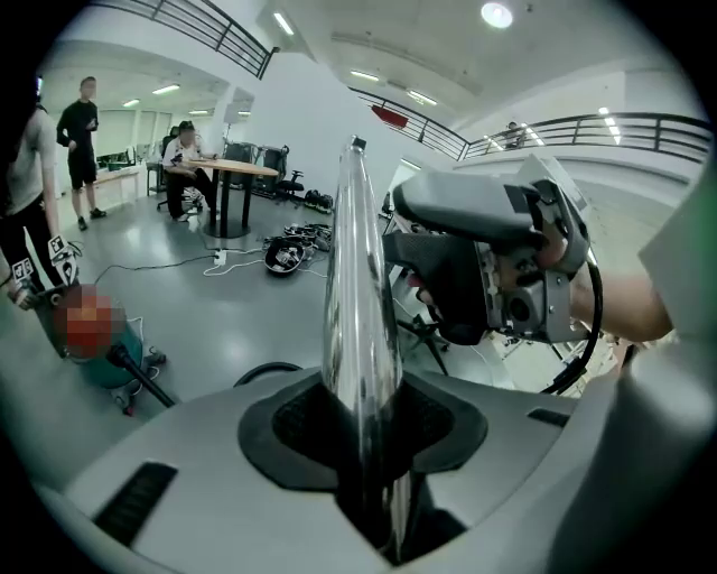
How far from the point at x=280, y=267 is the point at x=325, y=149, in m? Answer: 3.26 metres
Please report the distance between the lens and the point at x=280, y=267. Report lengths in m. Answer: 1.41 metres
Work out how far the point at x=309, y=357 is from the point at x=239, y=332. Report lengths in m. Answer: 0.45 metres
